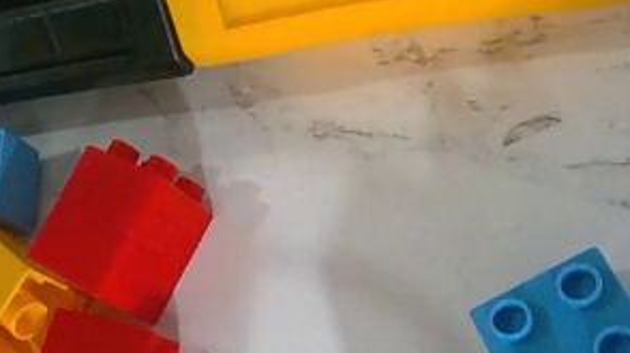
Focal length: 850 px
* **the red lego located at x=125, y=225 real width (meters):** 0.041
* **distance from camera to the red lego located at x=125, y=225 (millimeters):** 234
